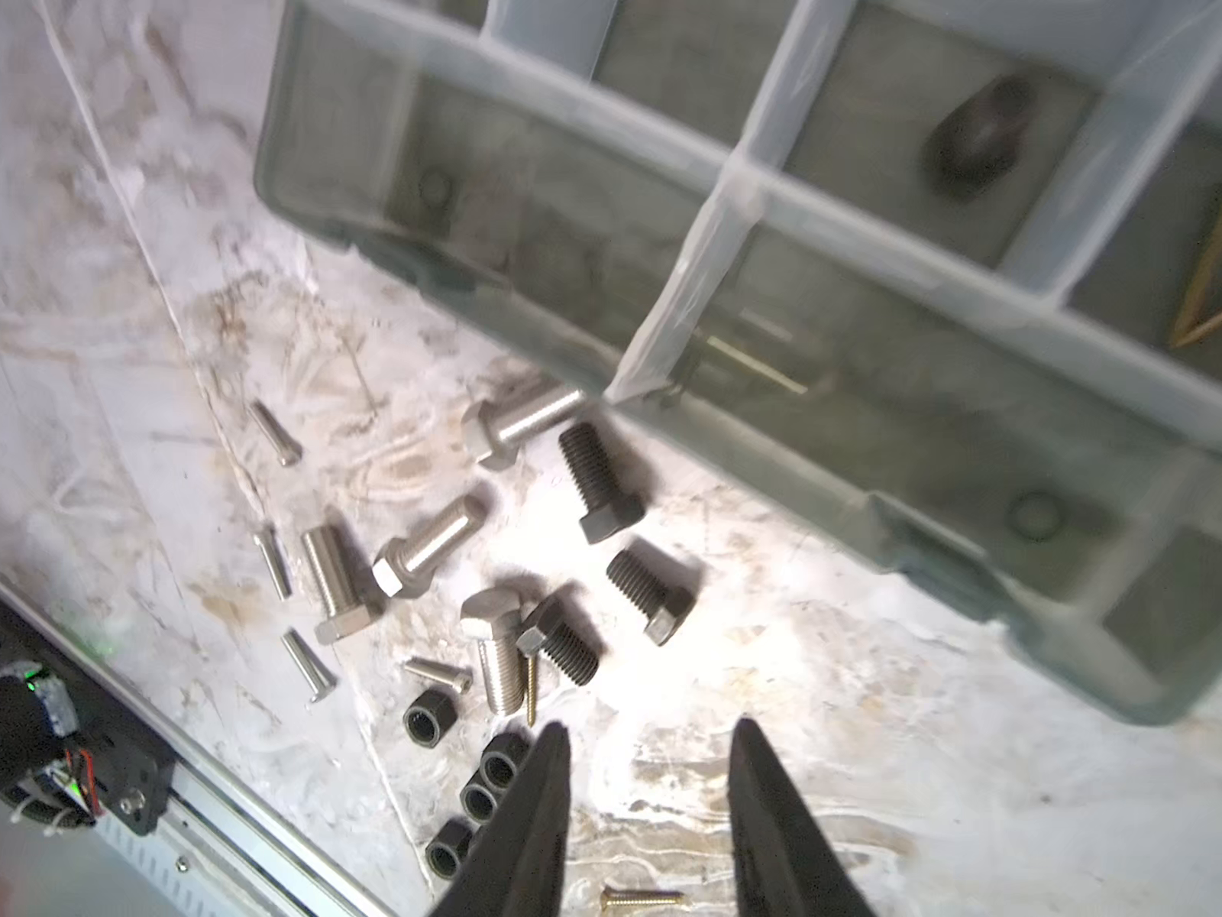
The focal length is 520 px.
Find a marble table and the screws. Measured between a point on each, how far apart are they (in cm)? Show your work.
Marble table: at (721, 516), depth ≈ 19.4 cm
Screws: at (599, 484), depth ≈ 19.0 cm
Difference in the image plane ≈ 4.7 cm
Depth difference = 19.4 - 19.0 = 0.4 cm
Straight-line distance = √(difference in the image plane² + depth difference²) = √(4.7² + 0.4²) = 4.7 cm
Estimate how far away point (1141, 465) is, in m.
0.152
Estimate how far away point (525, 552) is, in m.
0.224
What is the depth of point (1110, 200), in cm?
10.0
